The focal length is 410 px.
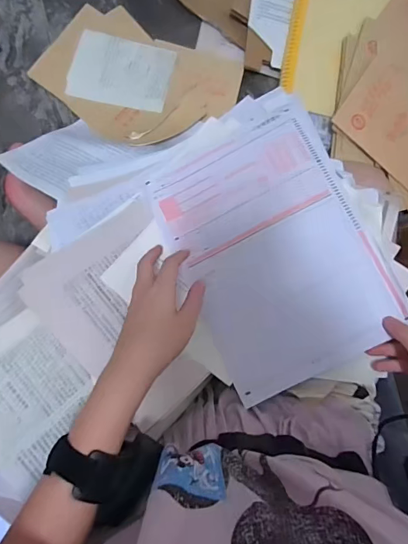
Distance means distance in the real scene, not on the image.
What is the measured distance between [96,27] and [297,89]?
1.056ft

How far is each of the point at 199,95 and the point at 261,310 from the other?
34.5 centimetres

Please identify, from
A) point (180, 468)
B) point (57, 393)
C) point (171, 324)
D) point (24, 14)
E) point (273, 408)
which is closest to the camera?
point (180, 468)

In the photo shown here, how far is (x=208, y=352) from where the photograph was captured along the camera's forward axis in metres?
0.464

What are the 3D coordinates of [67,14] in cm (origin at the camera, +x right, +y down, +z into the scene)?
(-21.0, -39.5, 59.8)

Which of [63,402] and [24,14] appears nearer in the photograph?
[63,402]

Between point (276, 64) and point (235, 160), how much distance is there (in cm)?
24.1

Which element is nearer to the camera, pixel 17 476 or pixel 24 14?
pixel 17 476

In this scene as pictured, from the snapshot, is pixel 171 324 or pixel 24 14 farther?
pixel 24 14

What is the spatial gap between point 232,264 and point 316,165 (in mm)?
148

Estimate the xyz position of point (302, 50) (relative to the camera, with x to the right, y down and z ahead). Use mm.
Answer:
(154, -347, 614)

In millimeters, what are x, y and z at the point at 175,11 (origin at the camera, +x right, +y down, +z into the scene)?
(-45, -409, 610)

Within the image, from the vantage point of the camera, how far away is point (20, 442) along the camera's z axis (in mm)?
393

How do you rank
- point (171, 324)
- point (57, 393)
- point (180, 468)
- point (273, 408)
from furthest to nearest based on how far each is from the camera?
point (273, 408)
point (57, 393)
point (171, 324)
point (180, 468)

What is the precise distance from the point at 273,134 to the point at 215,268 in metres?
0.173

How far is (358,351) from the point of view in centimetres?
45.8

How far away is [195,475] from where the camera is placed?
0.308m

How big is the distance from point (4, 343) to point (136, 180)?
0.776 feet

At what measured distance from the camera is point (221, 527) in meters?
0.266

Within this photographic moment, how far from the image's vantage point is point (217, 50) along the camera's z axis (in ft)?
1.993

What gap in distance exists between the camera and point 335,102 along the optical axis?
622 millimetres

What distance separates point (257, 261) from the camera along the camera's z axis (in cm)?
46.5

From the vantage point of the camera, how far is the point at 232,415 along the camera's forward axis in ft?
1.485
